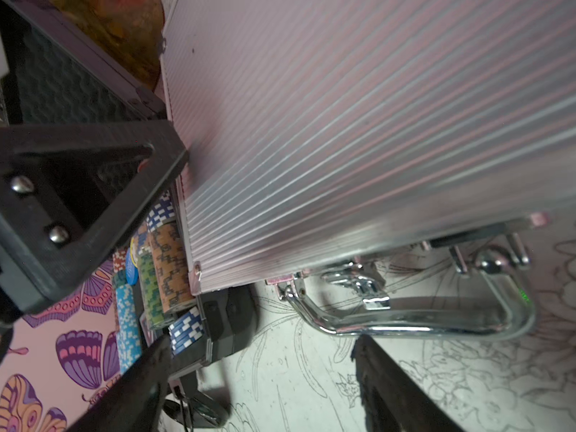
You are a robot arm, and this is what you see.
Under 6 inches from my fingertips to the chrome handle located at (506,321)? (yes/no)

yes

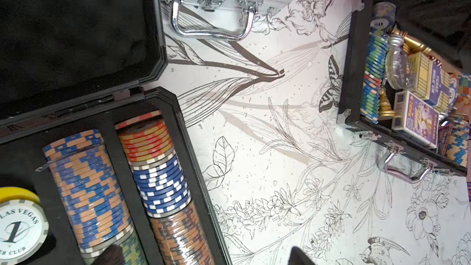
Under 20 inches from my fingertips to the glossy chrome handle located at (203,33)? (yes/no)

yes

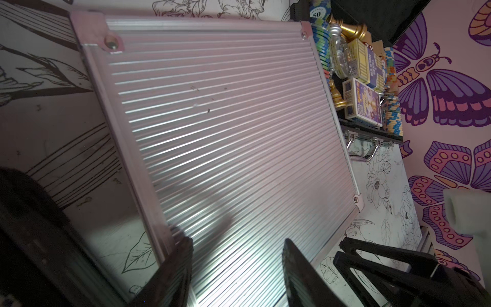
Under 2 inches from my fingertips to the small silver ribbed aluminium case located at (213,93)? (yes/no)

no

